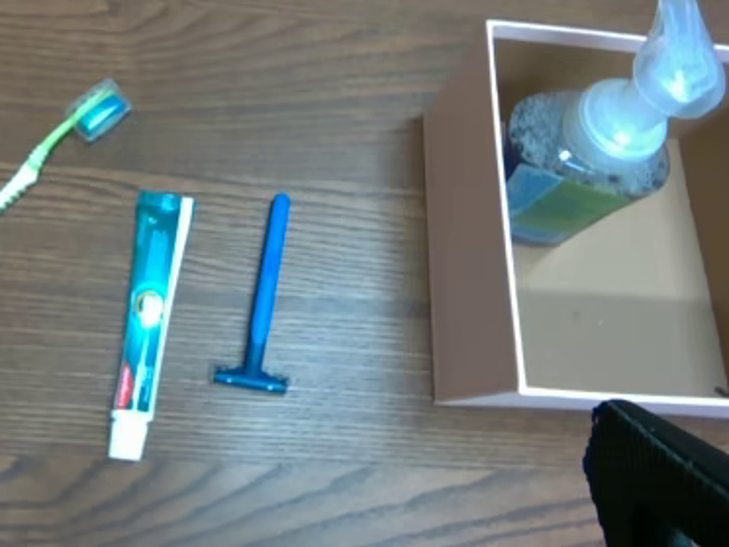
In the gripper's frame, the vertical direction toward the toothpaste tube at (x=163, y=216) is down.
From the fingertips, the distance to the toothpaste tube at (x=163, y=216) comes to 281 mm.
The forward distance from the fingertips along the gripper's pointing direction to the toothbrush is 294 mm.
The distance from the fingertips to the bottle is 250 mm.
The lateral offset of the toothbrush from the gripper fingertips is 113 mm left.
